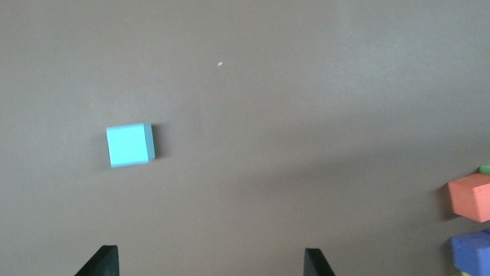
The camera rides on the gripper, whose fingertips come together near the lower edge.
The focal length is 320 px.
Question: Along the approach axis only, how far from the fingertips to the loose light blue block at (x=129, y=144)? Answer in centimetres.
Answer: Still 33.1 centimetres.

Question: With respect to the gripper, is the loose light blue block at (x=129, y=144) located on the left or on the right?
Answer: Pretty sure it's left.

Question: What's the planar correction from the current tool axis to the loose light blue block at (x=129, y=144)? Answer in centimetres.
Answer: It's 15.0 centimetres left and 3.4 centimetres up in the gripper's frame.

